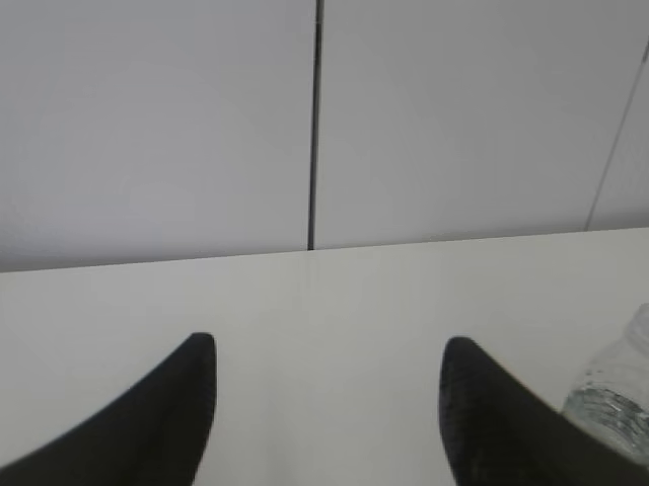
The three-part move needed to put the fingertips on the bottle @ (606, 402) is 17.0 centimeters right, 13.9 centimeters down and 14.9 centimeters forward.
